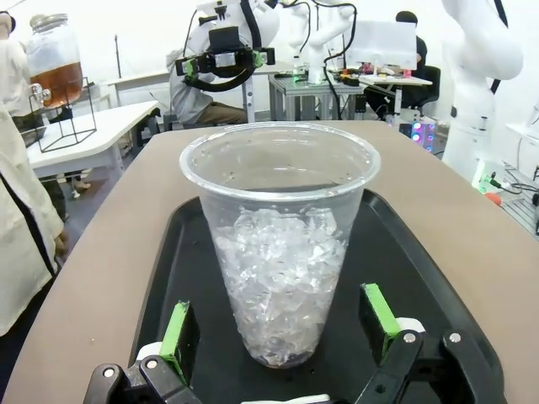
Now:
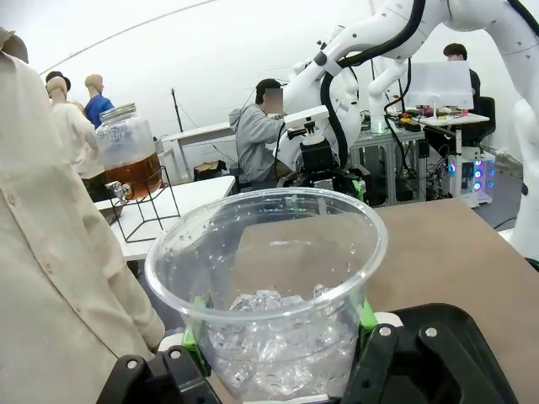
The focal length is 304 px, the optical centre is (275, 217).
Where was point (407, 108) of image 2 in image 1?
[348, 67]
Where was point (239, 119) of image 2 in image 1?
[175, 60]
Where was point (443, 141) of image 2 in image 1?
[382, 102]
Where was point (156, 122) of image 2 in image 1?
[97, 69]
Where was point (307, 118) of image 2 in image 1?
[218, 2]
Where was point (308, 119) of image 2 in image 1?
[219, 3]
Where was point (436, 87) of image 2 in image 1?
[380, 46]
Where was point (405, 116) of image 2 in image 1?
[345, 72]
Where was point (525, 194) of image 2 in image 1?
[454, 116]
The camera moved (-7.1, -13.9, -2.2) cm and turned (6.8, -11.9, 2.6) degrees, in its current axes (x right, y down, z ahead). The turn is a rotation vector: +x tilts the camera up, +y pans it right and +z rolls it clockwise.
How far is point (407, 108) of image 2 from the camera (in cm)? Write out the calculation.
Same point in image 1: (348, 67)
Lens distortion: too large to triangulate
Depth by eye ≈ 259.5 cm
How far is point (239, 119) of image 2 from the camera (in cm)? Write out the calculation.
Same point in image 1: (175, 60)
Lens distortion: too large to triangulate
Depth by eye ≈ 223.9 cm
